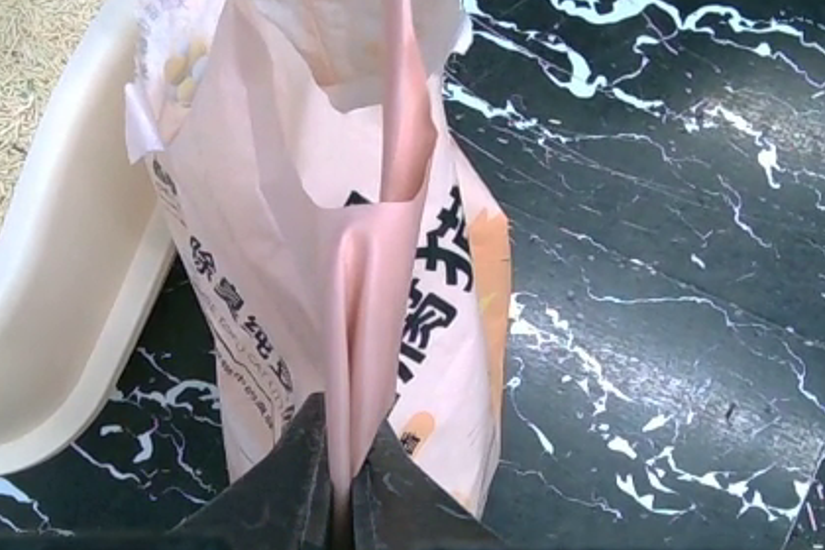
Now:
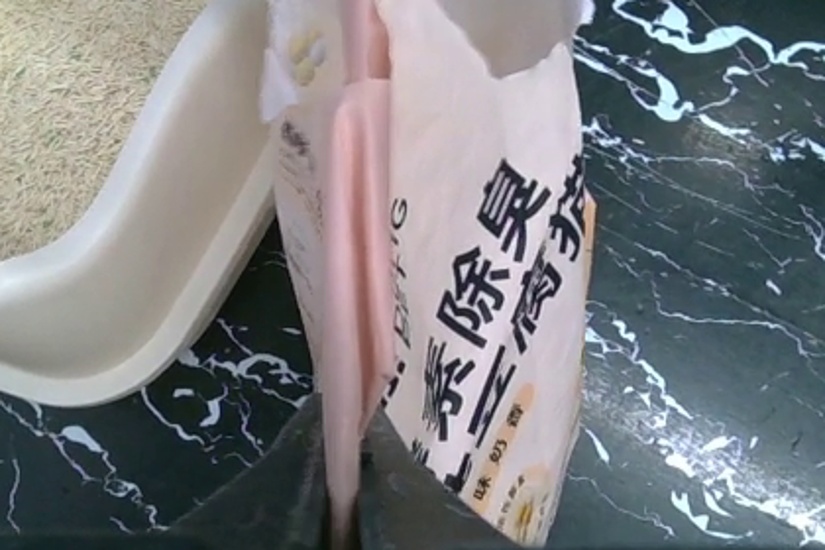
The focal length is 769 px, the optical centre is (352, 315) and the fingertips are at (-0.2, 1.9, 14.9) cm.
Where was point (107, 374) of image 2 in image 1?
[31, 434]
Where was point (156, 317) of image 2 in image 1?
[79, 362]
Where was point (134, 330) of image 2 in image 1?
[56, 383]
